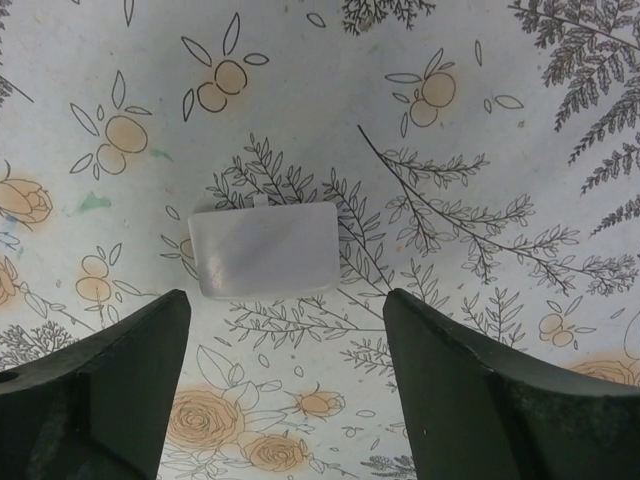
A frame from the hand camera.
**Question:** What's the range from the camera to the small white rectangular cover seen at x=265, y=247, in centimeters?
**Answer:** 14.8 cm

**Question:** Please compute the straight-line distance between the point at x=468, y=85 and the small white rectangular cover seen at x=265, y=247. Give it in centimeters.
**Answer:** 8.0 cm

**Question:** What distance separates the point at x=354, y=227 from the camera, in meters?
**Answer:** 0.149 m

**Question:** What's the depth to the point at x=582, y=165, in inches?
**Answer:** 5.7 in

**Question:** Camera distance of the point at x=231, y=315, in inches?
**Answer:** 6.4 in

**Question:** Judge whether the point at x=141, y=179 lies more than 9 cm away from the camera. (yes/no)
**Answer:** yes

